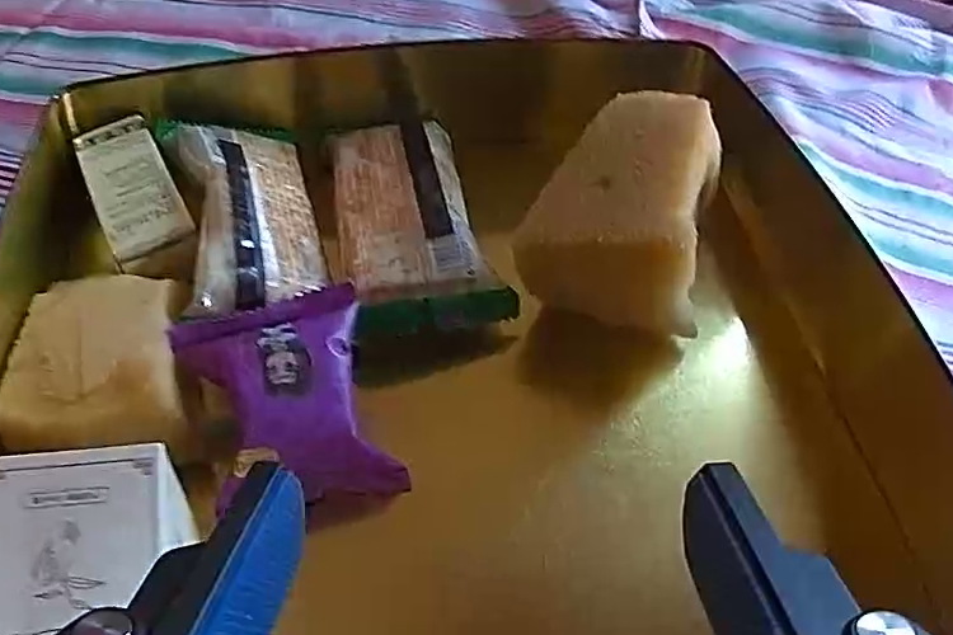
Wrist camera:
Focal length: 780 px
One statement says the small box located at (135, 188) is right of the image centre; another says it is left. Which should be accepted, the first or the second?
the second
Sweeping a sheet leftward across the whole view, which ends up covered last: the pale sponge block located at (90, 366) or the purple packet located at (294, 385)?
the pale sponge block
